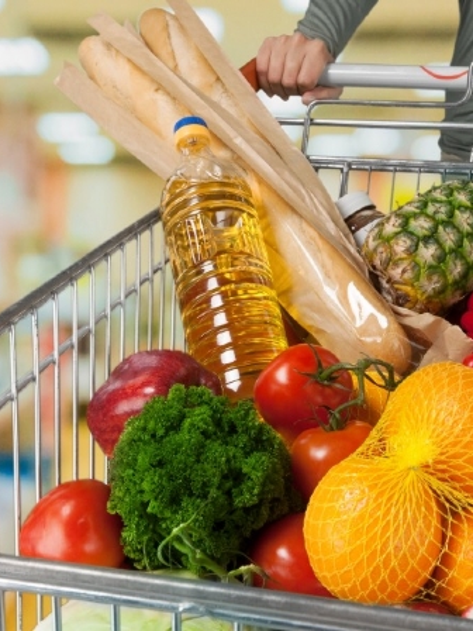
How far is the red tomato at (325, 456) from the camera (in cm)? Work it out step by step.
Edges: (368, 423), (300, 493)
True size ≈ 8.5 cm
Size in pixels = sqrt((368 - 300)^2 + (493 - 423)^2) = 98 px
Focal length ≈ 910 px
Distance = focal length * true size / size in pixels = 910 * 8.5 / 98 = 78.9 cm
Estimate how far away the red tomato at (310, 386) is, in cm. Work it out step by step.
Edges: (264, 420), (336, 355)
True size ≈ 9.5 cm
Size in pixels = sqrt((336 - 264)^2 + (420 - 355)^2) = 97 px
Distance = focal length * true size / size in pixels = 910 * 9.5 / 97 = 89.1 cm
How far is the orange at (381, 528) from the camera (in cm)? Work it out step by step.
Edges: (371, 458), (371, 604)
True size ≈ 10.2 cm
Size in pixels = 604 - 458 = 146 px
Distance = focal length * true size / size in pixels = 910 * 10.2 / 146 = 63.6 cm
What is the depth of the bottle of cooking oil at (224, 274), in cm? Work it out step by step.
Edges: (192, 116), (247, 396)
True size ≈ 36.5 cm
Size in pixels = sqrt((247 - 192)^2 + (396 - 116)^2) = 285 px
Distance = focal length * true size / size in pixels = 910 * 36.5 / 285 = 116.5 cm
